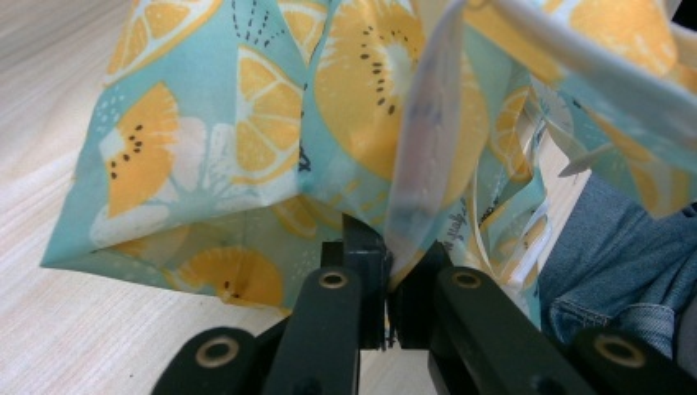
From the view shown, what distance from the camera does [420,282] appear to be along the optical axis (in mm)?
80

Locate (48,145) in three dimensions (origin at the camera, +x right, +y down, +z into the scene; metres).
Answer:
(-0.157, -0.027, 0.185)

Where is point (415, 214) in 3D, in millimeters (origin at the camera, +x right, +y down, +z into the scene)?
(15, 4, 79)

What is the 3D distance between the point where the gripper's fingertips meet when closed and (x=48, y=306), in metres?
0.154

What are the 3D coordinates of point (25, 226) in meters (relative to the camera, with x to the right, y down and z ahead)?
(-0.153, 0.013, 0.168)

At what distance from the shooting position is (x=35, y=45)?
0.206 m

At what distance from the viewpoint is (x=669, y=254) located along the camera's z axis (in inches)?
10.36

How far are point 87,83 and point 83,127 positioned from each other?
0.030 m

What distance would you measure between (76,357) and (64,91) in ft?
0.468

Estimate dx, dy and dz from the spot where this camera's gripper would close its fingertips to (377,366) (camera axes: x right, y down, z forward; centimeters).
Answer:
(0.4, 7.2, 5.4)

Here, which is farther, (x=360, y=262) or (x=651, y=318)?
(x=651, y=318)

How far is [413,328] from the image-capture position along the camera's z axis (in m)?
0.081

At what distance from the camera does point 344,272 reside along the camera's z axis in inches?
2.94

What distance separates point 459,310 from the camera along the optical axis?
2.49 inches

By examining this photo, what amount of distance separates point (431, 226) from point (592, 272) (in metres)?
0.267

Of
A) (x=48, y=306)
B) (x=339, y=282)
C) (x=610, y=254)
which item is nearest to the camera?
(x=339, y=282)

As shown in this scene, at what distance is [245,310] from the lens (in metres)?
0.169

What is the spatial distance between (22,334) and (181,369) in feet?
0.506

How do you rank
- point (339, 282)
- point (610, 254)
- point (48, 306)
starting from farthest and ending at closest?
1. point (610, 254)
2. point (48, 306)
3. point (339, 282)

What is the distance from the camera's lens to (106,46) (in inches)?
8.39

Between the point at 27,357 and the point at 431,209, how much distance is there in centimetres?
18.0

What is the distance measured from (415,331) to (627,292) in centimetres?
26.3

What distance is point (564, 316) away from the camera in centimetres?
25.9

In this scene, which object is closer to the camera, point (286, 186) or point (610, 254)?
point (286, 186)

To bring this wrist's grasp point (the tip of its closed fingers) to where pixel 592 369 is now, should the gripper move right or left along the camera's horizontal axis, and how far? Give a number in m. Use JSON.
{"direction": "right", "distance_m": 0.027}

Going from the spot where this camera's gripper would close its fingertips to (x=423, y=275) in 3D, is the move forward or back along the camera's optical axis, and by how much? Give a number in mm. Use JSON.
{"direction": "back", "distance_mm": 33}

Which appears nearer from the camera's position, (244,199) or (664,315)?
(244,199)
